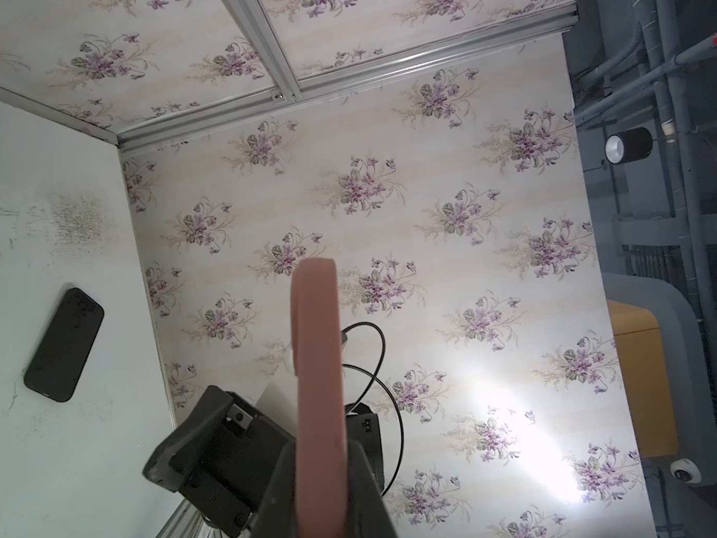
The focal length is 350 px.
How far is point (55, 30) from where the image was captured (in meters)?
0.43

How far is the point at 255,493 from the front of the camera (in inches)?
10.24

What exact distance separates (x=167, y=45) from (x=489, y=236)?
2.269ft

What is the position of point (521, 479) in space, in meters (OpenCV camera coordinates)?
(0.347, 0.426, 0.814)

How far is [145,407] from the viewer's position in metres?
0.65

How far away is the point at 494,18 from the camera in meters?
0.69

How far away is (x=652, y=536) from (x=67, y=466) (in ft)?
3.60

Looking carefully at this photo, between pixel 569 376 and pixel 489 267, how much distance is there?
272 mm

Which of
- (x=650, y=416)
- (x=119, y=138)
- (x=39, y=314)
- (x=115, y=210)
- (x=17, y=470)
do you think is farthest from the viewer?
(x=650, y=416)

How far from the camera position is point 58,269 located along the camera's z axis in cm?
49.9

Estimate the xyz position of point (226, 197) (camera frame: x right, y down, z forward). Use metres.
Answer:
(-0.306, -0.153, 0.777)

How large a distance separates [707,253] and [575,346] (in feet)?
6.74

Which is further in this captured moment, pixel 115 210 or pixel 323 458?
pixel 115 210

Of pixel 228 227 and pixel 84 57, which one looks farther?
pixel 228 227

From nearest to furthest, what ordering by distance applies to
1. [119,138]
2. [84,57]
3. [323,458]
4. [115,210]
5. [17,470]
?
[323,458], [17,470], [84,57], [115,210], [119,138]

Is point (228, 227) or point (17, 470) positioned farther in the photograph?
point (228, 227)

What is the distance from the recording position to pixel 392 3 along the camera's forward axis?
58.0cm

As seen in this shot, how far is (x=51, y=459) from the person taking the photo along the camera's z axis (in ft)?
1.46

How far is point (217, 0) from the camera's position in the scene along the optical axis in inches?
18.76

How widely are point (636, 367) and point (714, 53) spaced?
1522mm

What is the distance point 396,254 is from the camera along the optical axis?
79.0 centimetres

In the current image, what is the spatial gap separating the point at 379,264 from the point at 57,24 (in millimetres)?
650

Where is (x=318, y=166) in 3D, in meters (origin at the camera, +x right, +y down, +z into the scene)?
(-0.092, -0.214, 0.771)
